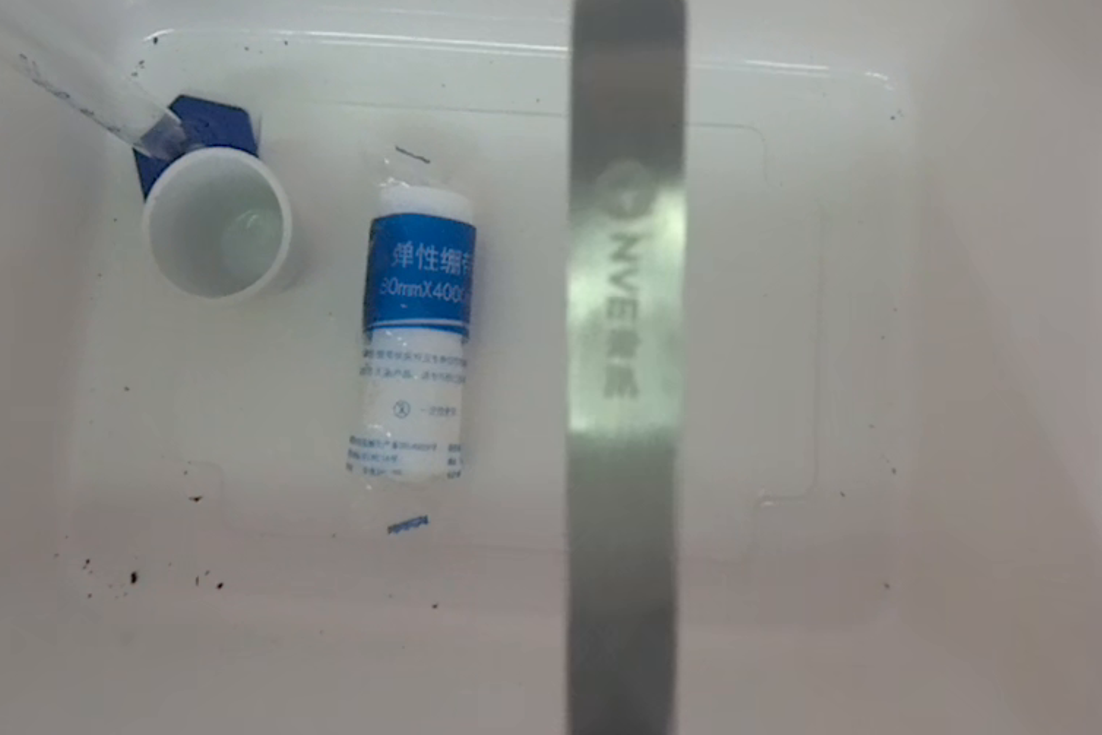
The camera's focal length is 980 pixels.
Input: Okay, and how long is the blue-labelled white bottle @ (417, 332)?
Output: 0.083 m.
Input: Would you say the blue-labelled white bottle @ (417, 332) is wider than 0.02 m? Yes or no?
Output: Yes.
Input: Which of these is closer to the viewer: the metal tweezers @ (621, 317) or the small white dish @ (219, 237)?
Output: The metal tweezers.
